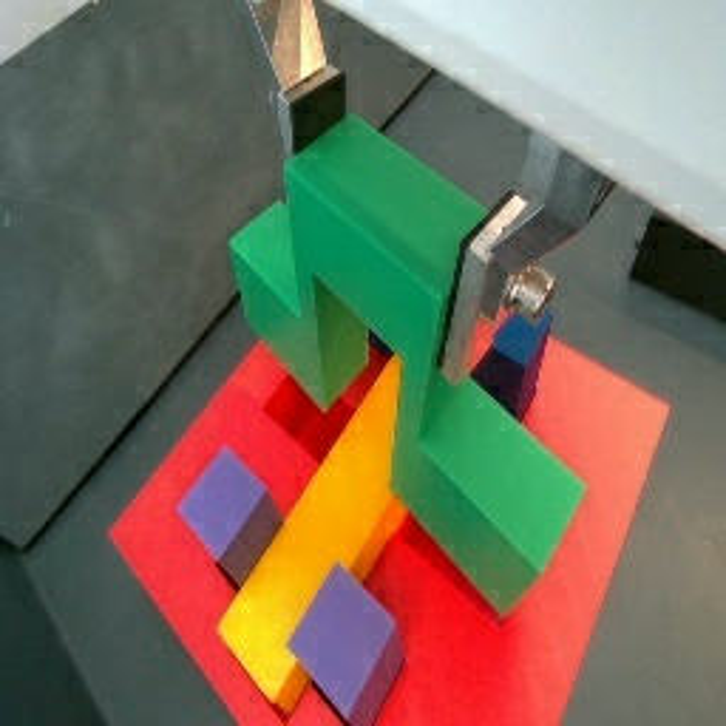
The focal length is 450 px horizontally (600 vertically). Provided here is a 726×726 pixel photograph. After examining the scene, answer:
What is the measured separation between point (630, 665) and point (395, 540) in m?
0.138

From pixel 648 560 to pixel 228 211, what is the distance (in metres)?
0.370

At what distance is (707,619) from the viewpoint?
0.241 meters

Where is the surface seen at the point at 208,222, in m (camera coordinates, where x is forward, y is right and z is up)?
(0.389, -0.128, 0.094)

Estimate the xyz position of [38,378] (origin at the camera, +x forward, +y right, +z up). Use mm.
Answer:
(323, -232, -7)

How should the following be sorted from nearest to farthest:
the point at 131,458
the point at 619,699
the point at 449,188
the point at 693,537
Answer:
the point at 449,188, the point at 619,699, the point at 693,537, the point at 131,458

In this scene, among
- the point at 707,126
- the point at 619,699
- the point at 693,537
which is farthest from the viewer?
the point at 693,537

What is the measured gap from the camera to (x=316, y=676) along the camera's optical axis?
0.158 metres

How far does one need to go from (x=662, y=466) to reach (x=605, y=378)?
0.237 ft

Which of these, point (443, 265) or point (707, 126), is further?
point (443, 265)

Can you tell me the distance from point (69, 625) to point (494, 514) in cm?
29.0

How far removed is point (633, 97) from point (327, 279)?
111 mm

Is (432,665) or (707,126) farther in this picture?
(432,665)

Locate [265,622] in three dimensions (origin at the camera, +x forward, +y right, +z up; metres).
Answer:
(0.195, -0.039, -0.085)

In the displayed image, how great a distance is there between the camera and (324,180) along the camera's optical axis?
0.462ft

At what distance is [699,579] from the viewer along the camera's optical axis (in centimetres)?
24.9

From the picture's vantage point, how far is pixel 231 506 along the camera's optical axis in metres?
0.192

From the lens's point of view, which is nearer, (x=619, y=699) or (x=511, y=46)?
(x=511, y=46)

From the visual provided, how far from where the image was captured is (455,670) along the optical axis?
0.200 meters

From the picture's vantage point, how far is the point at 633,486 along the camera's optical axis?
225 mm

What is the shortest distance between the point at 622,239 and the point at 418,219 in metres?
0.319

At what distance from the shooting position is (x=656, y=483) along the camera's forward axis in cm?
27.7

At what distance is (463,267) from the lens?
112 mm
